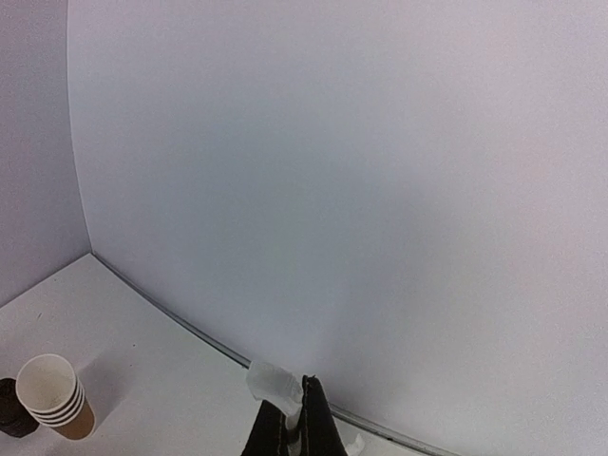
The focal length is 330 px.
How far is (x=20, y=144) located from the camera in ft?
1.446

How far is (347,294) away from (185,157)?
10.87 inches

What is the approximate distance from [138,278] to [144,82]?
402 millimetres

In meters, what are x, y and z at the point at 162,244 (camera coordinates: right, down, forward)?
(-0.229, 0.027, 0.525)

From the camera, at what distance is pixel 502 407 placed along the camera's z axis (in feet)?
1.136

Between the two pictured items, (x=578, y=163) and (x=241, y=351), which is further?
(x=241, y=351)

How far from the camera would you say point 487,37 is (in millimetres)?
209

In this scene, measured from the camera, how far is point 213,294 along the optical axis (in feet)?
1.683

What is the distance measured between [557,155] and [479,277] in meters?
0.147

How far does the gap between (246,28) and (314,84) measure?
101 mm

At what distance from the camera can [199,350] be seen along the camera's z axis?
533 millimetres

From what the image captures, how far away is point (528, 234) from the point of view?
259mm

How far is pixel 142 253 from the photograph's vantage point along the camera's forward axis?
57.1 centimetres

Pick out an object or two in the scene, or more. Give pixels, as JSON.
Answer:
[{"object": "white wrapped stick", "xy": [277, 383]}]

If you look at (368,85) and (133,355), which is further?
(133,355)

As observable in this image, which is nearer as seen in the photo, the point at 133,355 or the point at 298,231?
the point at 298,231

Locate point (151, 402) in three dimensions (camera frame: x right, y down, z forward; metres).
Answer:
(-0.229, 0.272, 0.429)

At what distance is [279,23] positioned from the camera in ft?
0.932
